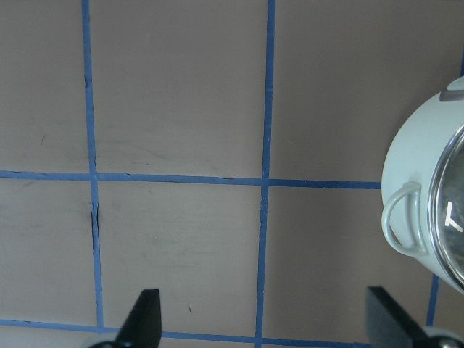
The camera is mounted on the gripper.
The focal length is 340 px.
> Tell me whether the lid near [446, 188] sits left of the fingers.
no
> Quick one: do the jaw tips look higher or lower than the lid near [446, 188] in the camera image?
lower
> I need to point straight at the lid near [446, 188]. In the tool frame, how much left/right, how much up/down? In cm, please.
right: 19.4 centimeters; up: 2.7 centimeters
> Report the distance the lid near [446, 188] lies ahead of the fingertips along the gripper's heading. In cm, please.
16.8 centimeters
